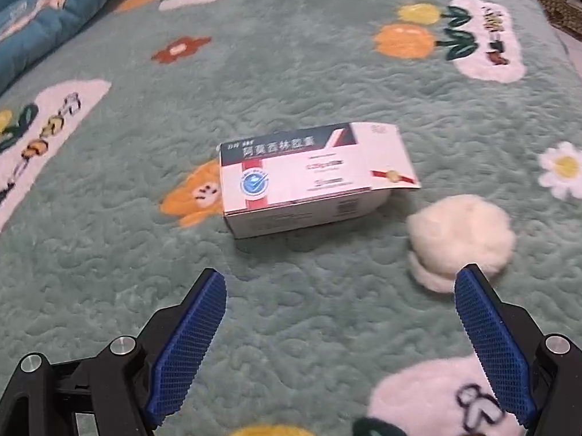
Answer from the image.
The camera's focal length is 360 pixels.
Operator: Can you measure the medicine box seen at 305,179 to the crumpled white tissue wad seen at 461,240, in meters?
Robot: 0.115m
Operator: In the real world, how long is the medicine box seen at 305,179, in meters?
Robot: 0.139m
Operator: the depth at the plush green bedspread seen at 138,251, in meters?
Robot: 0.252m
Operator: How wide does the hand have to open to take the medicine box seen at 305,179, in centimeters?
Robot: 7.2cm
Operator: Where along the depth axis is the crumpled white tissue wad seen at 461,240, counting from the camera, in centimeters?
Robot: 23.0cm
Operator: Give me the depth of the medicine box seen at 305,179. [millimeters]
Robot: 242mm
